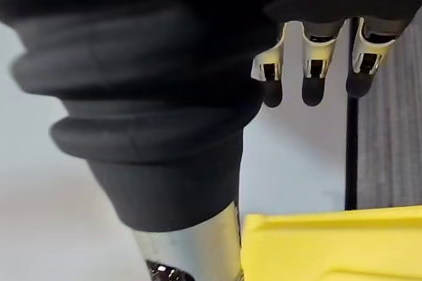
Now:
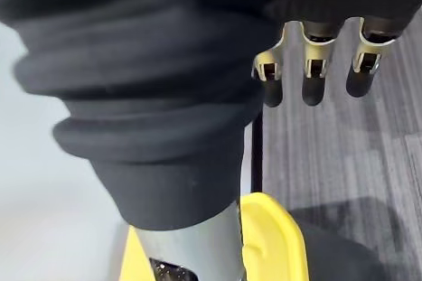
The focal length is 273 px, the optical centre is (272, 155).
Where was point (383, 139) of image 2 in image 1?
out of view
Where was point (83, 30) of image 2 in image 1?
on the gripper
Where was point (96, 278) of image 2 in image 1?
hidden
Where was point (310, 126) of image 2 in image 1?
out of view
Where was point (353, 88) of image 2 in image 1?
on the gripper
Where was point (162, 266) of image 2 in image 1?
on the gripper
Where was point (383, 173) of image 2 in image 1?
out of view
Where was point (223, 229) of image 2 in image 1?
on the gripper
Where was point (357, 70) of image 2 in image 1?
on the gripper
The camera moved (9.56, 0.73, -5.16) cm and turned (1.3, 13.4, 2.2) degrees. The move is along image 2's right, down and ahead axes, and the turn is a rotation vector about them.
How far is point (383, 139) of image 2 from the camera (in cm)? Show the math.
Same point in image 1: out of view, so can't triangulate
Depth ≈ 68.9 cm
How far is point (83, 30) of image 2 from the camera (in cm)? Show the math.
Same point in image 1: it moves with the camera, so can't triangulate
Depth ≈ 4.2 cm
